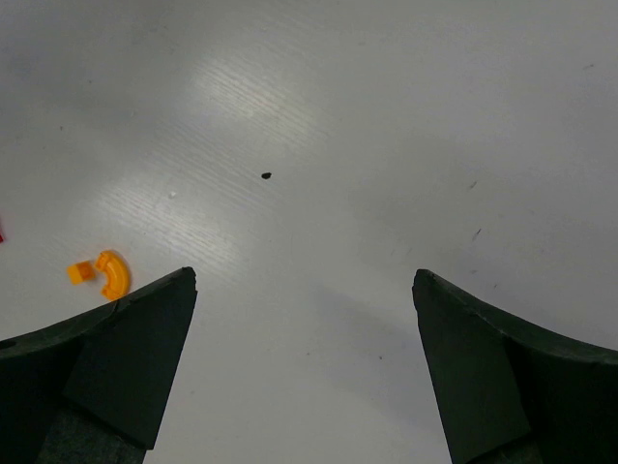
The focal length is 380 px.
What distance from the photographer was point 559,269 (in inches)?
11.05

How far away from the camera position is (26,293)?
33.3 cm

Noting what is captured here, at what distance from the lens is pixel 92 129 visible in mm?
311

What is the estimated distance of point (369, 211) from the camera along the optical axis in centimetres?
29.2

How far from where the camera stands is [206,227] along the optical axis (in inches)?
12.15

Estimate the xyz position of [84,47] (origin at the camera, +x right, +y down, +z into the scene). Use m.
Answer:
(-0.180, -0.148, 0.304)

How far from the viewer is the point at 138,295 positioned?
11.2cm

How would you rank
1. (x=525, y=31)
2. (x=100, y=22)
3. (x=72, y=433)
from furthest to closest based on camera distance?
(x=100, y=22) > (x=525, y=31) > (x=72, y=433)

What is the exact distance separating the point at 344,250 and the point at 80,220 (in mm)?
222

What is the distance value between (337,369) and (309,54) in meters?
0.248

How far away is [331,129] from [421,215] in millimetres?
95

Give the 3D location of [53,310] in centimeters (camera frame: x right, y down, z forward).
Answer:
(-22.2, 6.8, 33.2)

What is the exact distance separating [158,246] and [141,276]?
30mm

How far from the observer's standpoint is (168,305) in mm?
125

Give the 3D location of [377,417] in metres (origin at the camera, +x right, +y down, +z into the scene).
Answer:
(0.056, 0.151, 0.309)

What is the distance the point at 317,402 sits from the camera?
1.029 ft

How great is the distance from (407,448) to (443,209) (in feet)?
0.645

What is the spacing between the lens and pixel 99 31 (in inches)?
11.87

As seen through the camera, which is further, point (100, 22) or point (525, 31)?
point (100, 22)

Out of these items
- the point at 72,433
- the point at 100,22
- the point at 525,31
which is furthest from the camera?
the point at 100,22

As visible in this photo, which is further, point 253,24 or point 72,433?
point 253,24

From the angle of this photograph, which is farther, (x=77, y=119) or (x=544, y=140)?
(x=77, y=119)

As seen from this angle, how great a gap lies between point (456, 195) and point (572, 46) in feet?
0.431
